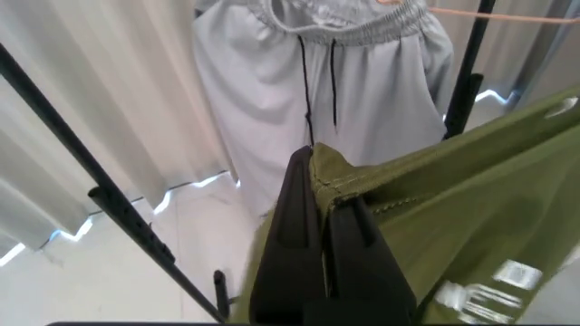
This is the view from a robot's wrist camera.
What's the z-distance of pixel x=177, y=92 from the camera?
44.3in

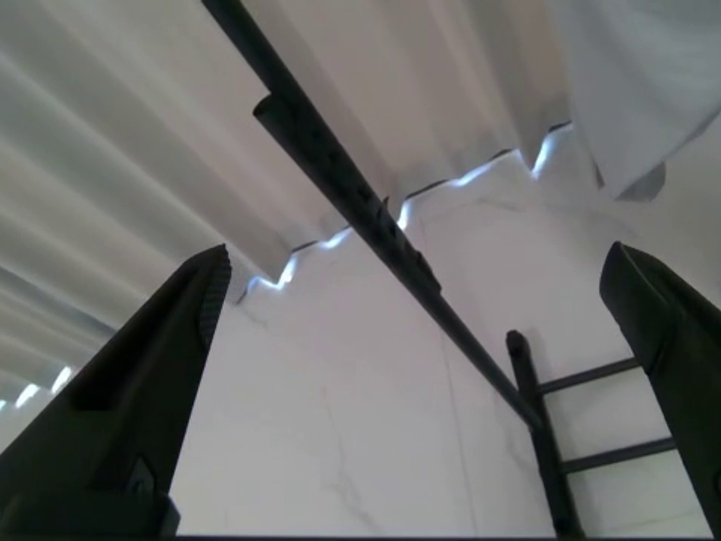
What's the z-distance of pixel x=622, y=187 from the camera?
20.8in

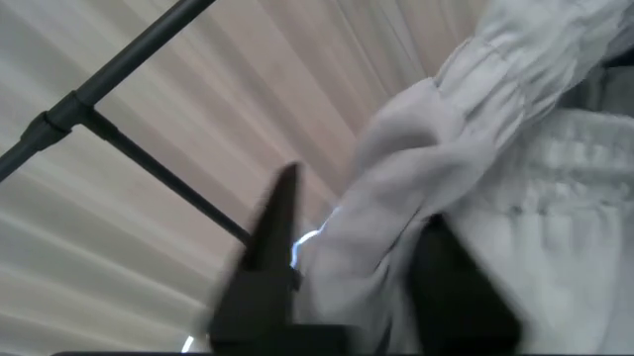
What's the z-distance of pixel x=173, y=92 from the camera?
41.2in

